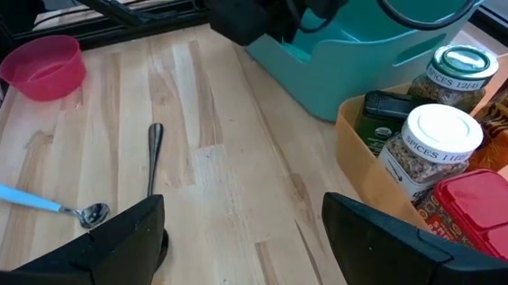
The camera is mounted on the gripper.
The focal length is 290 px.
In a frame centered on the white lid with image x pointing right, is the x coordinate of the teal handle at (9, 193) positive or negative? Negative.
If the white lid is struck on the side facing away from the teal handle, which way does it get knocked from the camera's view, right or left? Left.
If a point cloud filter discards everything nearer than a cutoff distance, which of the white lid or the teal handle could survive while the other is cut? The teal handle.
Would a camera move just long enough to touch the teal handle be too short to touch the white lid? No.
